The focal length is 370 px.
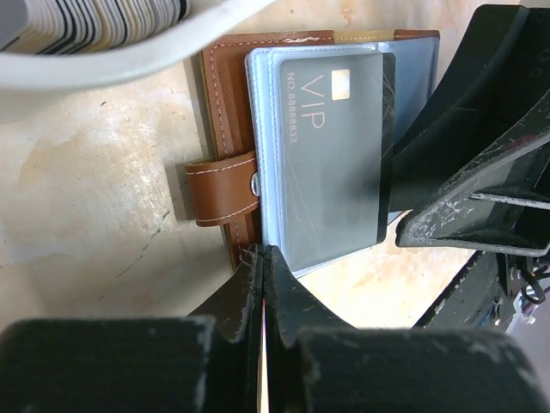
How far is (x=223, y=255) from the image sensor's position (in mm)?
145

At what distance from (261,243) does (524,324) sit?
455mm

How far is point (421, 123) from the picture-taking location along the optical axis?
179 millimetres

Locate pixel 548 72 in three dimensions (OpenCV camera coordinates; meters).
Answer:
(0.119, -0.058, 0.164)

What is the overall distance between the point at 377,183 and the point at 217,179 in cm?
8.2

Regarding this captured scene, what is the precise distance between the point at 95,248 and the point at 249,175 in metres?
0.056

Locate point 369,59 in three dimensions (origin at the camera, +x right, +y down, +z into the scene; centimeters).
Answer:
(3.9, -6.1, 15.4)

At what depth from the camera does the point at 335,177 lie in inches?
6.17

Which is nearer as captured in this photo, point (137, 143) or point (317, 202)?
point (137, 143)

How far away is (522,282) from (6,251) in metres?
0.461

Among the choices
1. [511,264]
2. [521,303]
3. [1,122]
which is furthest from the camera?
[521,303]

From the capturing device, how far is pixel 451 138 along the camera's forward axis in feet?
0.593

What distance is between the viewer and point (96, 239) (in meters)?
0.112

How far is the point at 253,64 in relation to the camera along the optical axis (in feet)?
0.405

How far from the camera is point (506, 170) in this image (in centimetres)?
15.7

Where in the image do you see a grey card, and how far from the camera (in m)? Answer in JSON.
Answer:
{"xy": [332, 155], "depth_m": 0.152}

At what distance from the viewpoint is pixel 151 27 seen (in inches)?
2.58

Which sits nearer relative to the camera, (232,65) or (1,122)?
(1,122)
